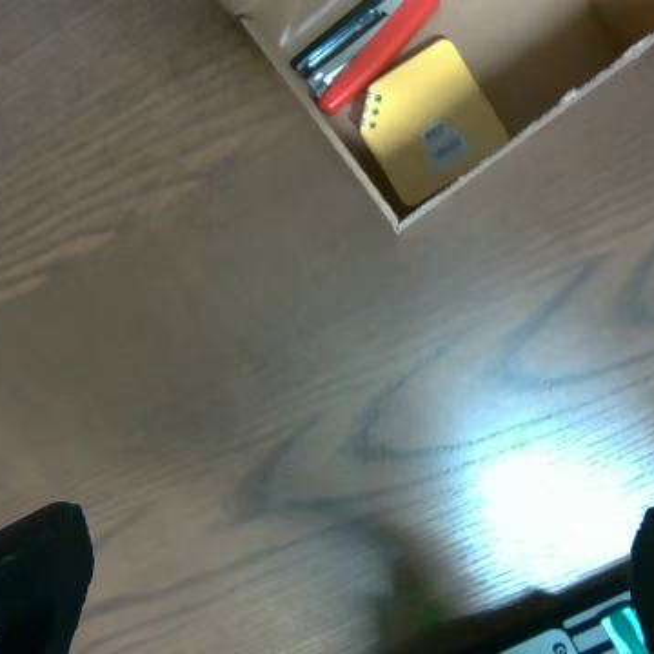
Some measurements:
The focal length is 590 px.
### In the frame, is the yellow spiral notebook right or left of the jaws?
Right

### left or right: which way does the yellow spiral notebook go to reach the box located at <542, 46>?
Right

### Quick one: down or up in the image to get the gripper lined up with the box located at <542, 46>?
Up

